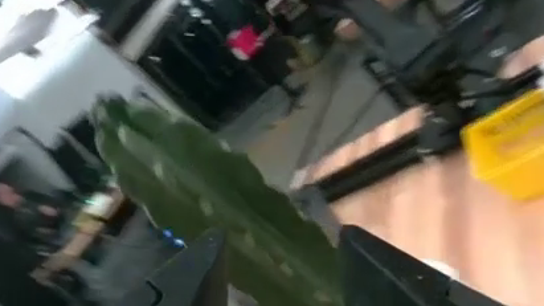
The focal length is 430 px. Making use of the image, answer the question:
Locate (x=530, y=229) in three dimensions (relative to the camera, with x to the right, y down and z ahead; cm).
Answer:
(26.4, 7.9, 44.7)

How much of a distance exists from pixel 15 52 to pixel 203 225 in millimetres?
4785

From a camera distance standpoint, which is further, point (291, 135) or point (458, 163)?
point (291, 135)

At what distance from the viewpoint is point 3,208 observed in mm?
3804

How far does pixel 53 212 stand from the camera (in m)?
4.005

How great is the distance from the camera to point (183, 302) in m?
0.064

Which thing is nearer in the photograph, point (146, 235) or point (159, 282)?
point (159, 282)

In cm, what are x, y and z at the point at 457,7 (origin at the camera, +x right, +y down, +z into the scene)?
(118.4, -93.1, 284.2)

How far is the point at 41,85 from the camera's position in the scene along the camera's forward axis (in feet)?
13.977

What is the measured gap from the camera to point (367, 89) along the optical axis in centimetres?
342.6

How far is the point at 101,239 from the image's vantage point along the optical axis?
3.830 metres

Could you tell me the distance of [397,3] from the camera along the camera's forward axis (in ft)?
6.076

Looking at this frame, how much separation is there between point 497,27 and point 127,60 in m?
3.798

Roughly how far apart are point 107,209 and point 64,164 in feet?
2.473

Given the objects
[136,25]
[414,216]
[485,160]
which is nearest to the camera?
[485,160]

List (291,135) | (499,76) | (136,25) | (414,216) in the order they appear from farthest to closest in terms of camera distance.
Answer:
(136,25)
(291,135)
(499,76)
(414,216)

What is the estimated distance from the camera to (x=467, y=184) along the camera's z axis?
56.6 cm

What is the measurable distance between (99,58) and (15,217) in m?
1.907

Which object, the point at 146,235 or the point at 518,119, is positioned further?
the point at 146,235

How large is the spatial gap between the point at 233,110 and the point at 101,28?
1727 mm

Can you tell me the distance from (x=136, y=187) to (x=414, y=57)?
0.461m

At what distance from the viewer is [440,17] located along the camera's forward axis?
2.731m

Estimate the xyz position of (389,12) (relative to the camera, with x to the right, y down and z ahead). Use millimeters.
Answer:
(166, -199, 625)
